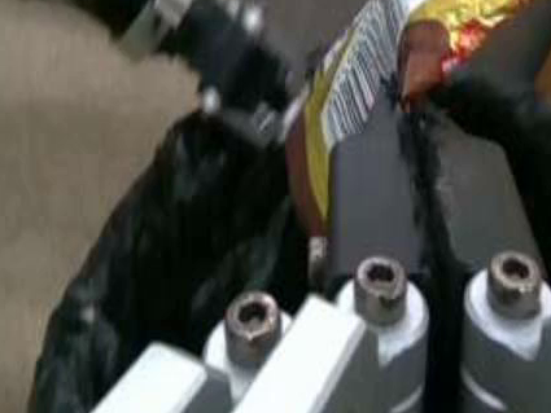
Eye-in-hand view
* **the point at (x=42, y=153) depth:** 67.0 cm
* **Euclidean distance the point at (x=26, y=194) to the point at (x=218, y=127):** 40.0 cm
* **depth at the point at (x=224, y=141):** 30.6 cm
* **lens-to-point at (x=516, y=56) distance:** 93.6 cm
* **the point at (x=386, y=133) ↔ the point at (x=224, y=141) distance:** 18.3 cm
